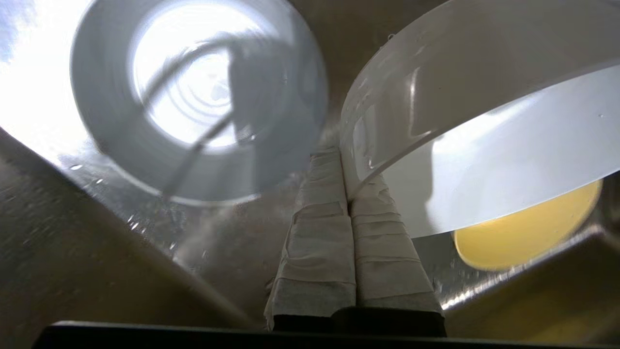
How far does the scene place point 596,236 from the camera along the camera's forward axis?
34.8cm

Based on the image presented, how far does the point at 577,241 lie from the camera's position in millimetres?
352

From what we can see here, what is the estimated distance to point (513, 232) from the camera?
287 millimetres

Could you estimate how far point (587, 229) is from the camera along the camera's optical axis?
349mm

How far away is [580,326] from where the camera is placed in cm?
30.2

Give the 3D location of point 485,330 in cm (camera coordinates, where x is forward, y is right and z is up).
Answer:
(33.9, 19.2, -17.1)

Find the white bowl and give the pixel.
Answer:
(484, 160)

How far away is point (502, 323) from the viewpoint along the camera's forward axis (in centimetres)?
33.6

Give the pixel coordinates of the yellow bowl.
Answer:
(528,237)

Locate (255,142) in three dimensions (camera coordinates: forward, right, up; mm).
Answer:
(227, -40, 24)

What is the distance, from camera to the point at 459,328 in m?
0.349

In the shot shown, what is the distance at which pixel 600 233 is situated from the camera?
1.135 feet
